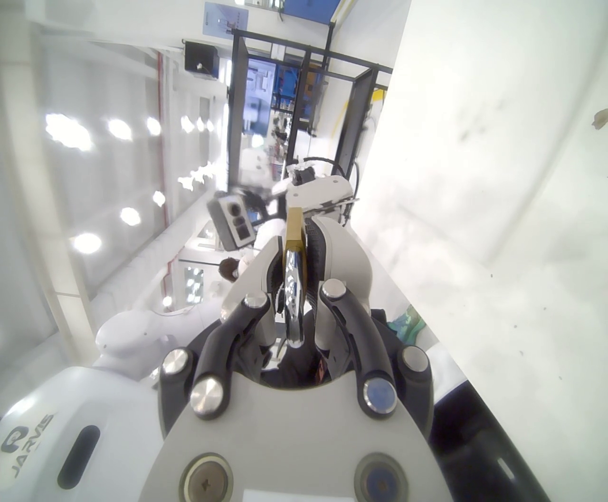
more distant: the spot at pixel (59, 379) or the spot at pixel (493, 412) ... The spot at pixel (59, 379).
range to the spot at pixel (401, 68) ... 17in.
the spot at pixel (493, 412) / the spot at pixel (504, 299) distance ... 4in.
the spot at pixel (119, 249) camera depth ... 155in.
camera depth of the spot at pixel (106, 215) ... 141in.
